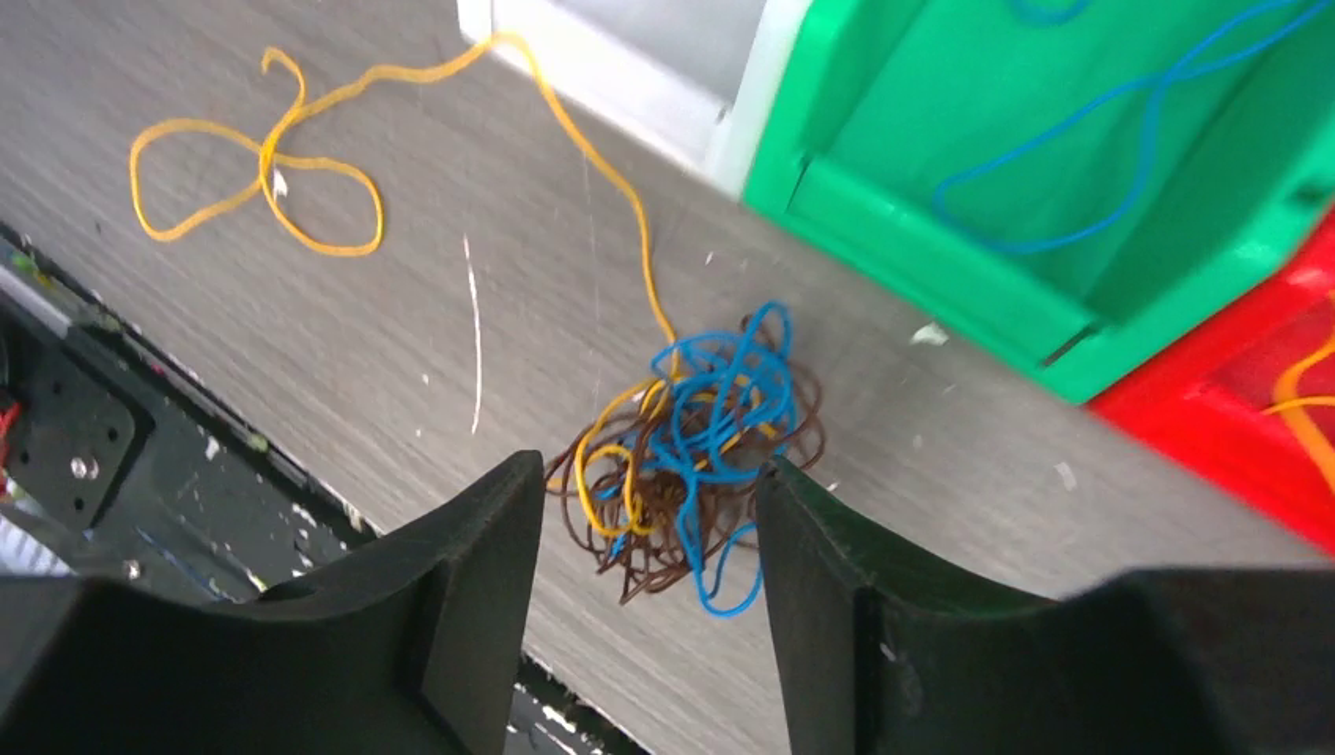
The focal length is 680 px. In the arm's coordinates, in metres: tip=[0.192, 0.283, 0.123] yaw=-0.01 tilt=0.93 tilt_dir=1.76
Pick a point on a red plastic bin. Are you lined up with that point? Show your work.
Red plastic bin: pixel (1189, 401)
Going straight down, the gripper lands at: (700, 449)
Offset right in the image ≈ 0.132 m
Offset up in the image ≈ 0.015 m
Image right, in the arm's axes = (cos(yaw), sin(yaw)) = (cos(-0.01), sin(-0.01)) = (1.000, -0.010)
Image up, in the arm's axes = (-sin(yaw), cos(yaw)) = (0.010, 1.000)
Move = offset right × image right + offset up × image up = 0.132 × (1.000, -0.010) + 0.015 × (0.010, 1.000) = (0.132, 0.014) m
New position = tip + move = (0.192, 0.283) + (0.132, 0.014) = (0.324, 0.297) m
Length of the move = √(0.132² + 0.014²) = 0.133 m
Lined up (within 0.02 m)? 0.133 ≥ 0.02, so no
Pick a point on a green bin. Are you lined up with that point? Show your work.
Green bin: pixel (929, 82)
Going straight down, the gripper lands at: (700, 449)
Offset right in the image ≈ 0.074 m
Offset up in the image ≈ 0.125 m
Image right, in the arm's axes = (cos(yaw), sin(yaw)) = (cos(-0.01), sin(-0.01)) = (1.000, -0.010)
Image up, in the arm's axes = (-sin(yaw), cos(yaw)) = (0.010, 1.000)
Move = offset right × image right + offset up × image up = 0.074 × (1.000, -0.010) + 0.125 × (0.010, 1.000) = (0.075, 0.124) m
New position = tip + move = (0.192, 0.283) + (0.075, 0.124) = (0.267, 0.407) m
Length of the move = √(0.075² + 0.124²) = 0.145 m
Lined up (within 0.02 m)? 0.145 ≥ 0.02, so no
